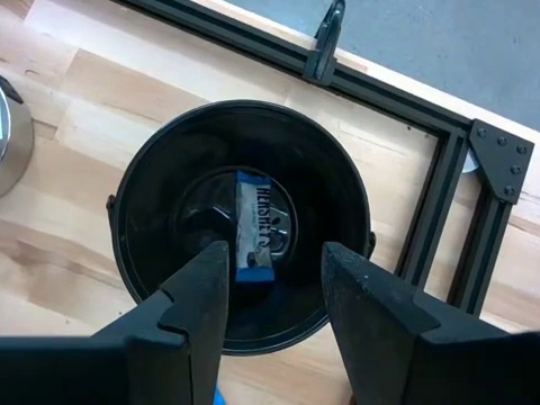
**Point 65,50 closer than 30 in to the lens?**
yes

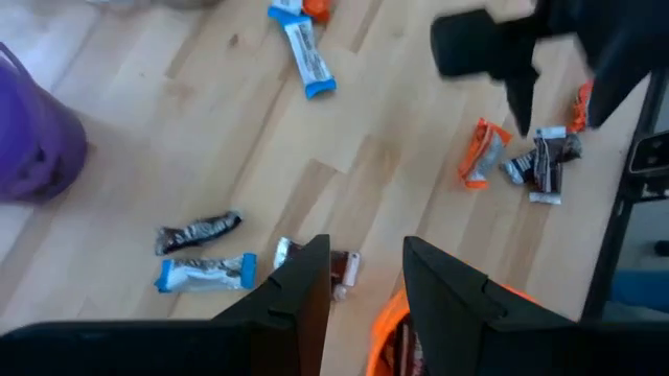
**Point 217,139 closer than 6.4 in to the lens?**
no

